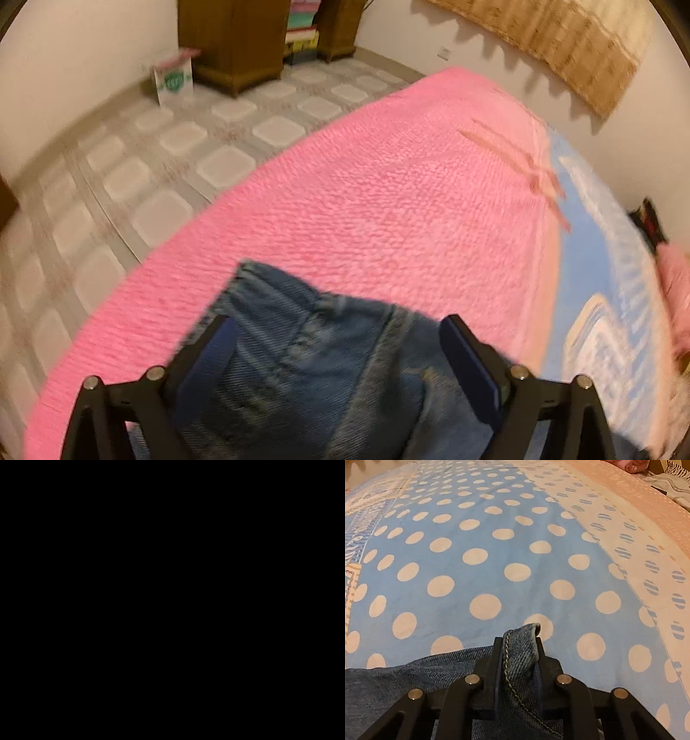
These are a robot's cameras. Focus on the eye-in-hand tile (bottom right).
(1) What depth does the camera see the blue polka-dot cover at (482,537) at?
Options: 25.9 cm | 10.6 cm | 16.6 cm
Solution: 25.9 cm
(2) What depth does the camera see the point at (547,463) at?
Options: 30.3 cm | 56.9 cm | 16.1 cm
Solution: 56.9 cm
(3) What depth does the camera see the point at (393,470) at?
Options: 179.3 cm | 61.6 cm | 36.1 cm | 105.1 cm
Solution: 61.6 cm
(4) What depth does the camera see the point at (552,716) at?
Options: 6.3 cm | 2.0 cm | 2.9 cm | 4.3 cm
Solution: 6.3 cm
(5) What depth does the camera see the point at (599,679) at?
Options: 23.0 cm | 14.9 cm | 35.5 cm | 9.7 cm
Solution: 14.9 cm
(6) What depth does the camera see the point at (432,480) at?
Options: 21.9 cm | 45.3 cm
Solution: 45.3 cm
